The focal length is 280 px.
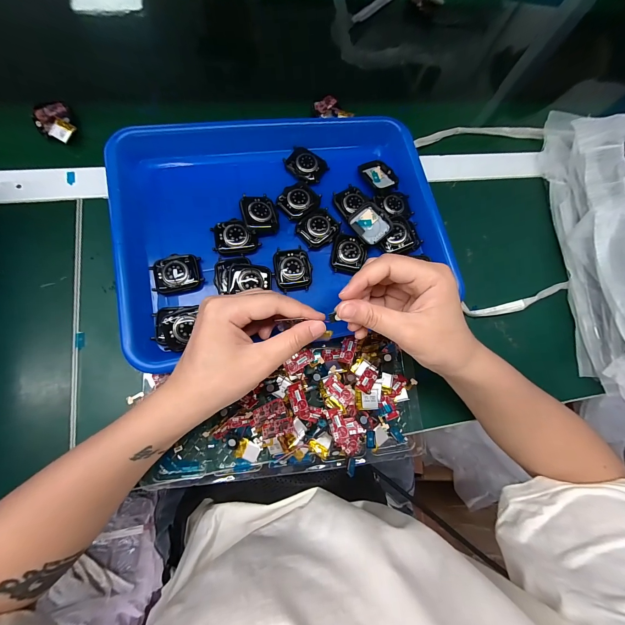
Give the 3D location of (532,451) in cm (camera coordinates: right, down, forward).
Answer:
(20.3, 12.8, 26.2)

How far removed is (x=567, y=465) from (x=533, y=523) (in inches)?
2.36

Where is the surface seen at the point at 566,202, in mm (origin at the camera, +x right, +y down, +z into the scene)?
(324, -141, 362)

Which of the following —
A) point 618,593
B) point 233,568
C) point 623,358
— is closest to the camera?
point 618,593

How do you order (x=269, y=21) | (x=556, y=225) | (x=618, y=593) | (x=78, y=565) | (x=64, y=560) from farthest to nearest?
(x=269, y=21), (x=78, y=565), (x=556, y=225), (x=64, y=560), (x=618, y=593)

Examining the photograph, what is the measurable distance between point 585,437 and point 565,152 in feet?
1.15

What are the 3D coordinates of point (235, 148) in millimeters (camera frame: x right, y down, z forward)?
(-94, -200, 345)

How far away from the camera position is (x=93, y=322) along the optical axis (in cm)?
28.4

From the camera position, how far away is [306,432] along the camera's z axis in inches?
10.50

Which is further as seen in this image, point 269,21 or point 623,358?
point 269,21

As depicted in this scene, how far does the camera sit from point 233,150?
0.34 m

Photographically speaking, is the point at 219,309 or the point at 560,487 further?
the point at 560,487

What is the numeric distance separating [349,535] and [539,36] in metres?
1.06

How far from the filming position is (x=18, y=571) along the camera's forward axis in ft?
0.60

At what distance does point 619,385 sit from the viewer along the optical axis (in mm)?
298

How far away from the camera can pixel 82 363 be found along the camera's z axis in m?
0.27

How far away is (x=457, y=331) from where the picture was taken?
0.694ft

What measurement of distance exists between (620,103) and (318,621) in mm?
1451

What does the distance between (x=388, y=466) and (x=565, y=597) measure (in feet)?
0.99

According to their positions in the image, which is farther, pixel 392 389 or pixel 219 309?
pixel 392 389

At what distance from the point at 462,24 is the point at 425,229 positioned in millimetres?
674

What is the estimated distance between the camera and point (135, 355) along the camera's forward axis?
0.24 m

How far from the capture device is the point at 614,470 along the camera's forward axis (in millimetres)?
251
